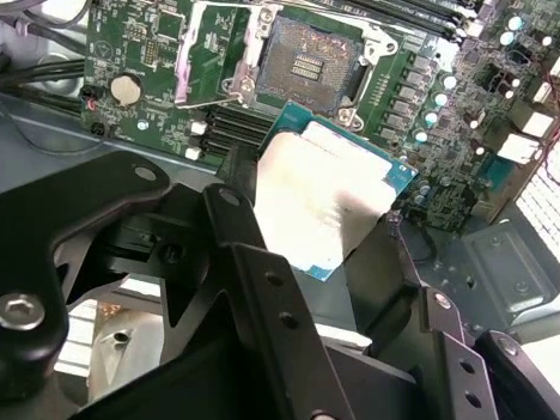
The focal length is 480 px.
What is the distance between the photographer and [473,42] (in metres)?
0.309

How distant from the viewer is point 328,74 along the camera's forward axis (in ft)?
1.049

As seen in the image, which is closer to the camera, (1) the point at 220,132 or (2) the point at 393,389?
(2) the point at 393,389

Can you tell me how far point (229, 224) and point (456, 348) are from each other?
0.179 feet

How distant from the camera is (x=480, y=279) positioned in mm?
300

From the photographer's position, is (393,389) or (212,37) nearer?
(393,389)

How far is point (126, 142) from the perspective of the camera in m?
0.351

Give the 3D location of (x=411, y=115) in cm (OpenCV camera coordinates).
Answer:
(9.1, -6.6, 33.5)

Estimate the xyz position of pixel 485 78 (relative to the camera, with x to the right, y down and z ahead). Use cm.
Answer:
(13.7, -8.8, 32.1)

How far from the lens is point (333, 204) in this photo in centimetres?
14.9

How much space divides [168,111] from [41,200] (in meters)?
0.266

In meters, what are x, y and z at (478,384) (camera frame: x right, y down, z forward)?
(0.037, 0.033, 0.087)

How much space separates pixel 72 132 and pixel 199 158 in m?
0.093

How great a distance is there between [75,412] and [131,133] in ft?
1.011

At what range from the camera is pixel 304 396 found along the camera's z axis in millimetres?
64

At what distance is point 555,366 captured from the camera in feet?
0.841

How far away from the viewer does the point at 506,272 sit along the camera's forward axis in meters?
0.289

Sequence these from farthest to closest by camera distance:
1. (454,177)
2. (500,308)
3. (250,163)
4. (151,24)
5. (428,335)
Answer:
(454,177) → (151,24) → (500,308) → (250,163) → (428,335)

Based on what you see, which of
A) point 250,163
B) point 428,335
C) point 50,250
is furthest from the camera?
point 250,163

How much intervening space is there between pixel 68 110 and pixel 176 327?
0.975ft

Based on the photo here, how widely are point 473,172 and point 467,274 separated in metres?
0.088

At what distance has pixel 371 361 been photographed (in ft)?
0.289

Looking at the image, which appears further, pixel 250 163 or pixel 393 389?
pixel 250 163
